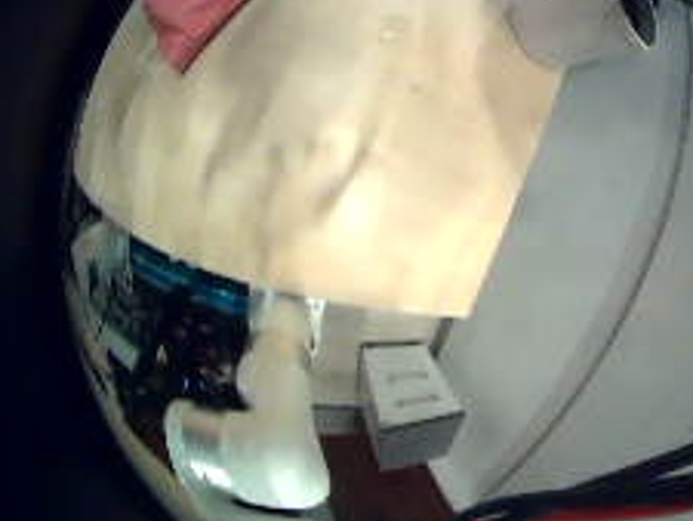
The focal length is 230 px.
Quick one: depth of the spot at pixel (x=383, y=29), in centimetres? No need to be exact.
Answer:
24 centimetres
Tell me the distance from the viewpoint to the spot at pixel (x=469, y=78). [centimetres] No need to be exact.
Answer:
26 centimetres
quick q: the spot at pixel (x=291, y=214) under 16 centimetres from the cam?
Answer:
Nope
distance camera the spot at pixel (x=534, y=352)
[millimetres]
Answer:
568 millimetres
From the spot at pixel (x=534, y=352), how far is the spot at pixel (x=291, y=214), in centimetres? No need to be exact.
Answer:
79 centimetres
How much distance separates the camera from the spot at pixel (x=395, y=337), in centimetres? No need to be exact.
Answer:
120 centimetres
